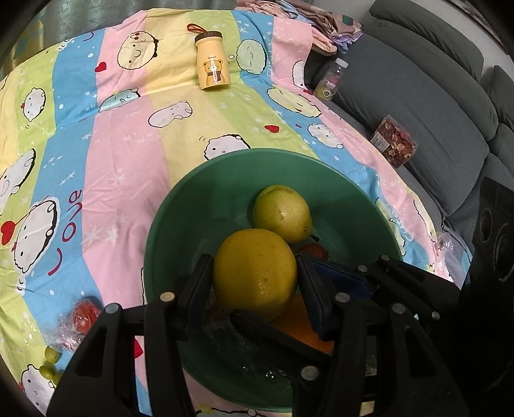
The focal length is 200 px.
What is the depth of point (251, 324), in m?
0.081
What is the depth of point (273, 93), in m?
0.448
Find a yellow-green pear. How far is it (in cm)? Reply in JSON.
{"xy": [283, 213], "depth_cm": 17.3}
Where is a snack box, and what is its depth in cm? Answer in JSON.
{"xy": [393, 143], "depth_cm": 42.0}
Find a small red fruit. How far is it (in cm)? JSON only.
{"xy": [316, 250], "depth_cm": 18.7}
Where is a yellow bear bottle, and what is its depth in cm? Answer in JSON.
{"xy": [212, 63], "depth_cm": 32.1}
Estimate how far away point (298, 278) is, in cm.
10.7
